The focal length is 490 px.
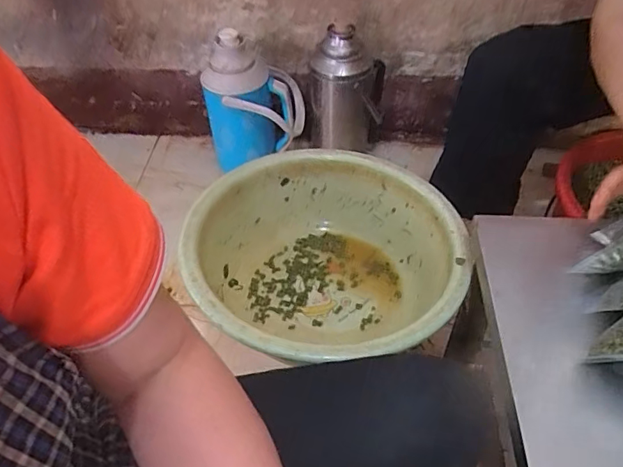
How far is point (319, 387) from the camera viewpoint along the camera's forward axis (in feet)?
1.455

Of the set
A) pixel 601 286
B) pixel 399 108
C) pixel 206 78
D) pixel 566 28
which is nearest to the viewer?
pixel 601 286

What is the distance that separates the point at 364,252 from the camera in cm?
86.1

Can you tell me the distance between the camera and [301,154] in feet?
2.713

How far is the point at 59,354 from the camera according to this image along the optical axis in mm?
282

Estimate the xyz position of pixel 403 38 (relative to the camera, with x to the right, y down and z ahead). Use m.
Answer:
(0.275, -0.579, 1.482)

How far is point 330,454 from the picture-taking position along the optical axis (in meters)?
0.407

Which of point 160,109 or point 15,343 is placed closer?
point 15,343

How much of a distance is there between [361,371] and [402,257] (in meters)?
0.406

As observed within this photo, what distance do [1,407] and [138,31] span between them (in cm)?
135.1

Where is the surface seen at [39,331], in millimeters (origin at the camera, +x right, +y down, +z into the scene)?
(-143, 52, 261)

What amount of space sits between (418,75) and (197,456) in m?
1.301

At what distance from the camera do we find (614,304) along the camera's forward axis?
0.508 metres

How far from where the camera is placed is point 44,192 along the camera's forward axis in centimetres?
23.5

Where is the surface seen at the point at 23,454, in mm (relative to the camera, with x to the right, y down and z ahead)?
(-147, 113, 253)

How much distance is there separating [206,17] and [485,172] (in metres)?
0.913

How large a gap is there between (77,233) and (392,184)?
618 mm

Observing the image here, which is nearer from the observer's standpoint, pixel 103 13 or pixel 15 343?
pixel 15 343

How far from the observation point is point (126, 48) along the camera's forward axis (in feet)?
4.708

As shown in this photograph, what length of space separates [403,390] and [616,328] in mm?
232

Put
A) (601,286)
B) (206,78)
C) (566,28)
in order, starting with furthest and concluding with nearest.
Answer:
(206,78) > (566,28) > (601,286)

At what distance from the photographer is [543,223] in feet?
2.038

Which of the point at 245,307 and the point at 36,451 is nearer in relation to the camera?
the point at 36,451
